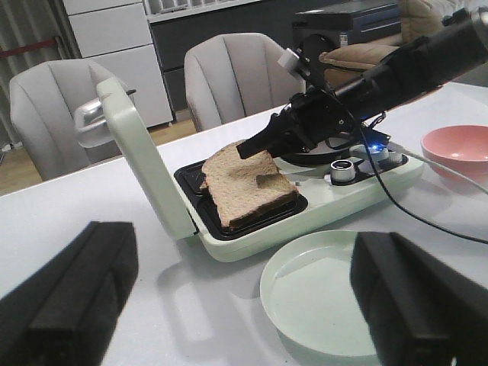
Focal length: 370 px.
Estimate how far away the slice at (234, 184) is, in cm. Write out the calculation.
Real span ≈ 10.1 cm
Endpoints: (212, 197), (275, 164)
Apparent span = sqrt((275 - 212)^2 + (197 - 164)^2) = 71 px
Distance from the camera = focal length * real span / apparent span = 370 * 10.1 / 71 = 52.6 cm
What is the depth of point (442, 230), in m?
0.49
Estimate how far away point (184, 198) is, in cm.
56.3
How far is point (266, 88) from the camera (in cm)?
149.3
